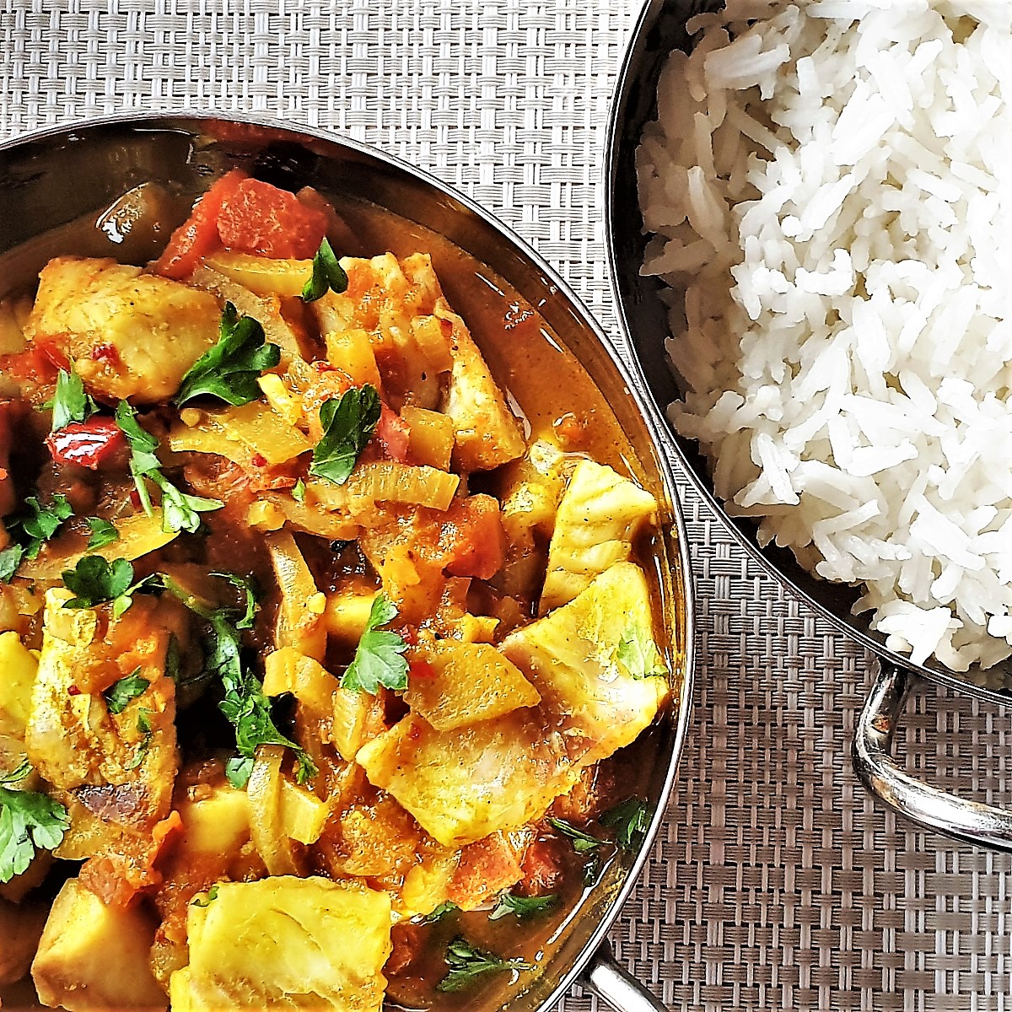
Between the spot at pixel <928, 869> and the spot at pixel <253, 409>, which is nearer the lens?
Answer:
the spot at pixel <253, 409>
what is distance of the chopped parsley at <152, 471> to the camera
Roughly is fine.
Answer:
28 centimeters
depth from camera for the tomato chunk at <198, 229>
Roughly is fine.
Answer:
29 centimeters
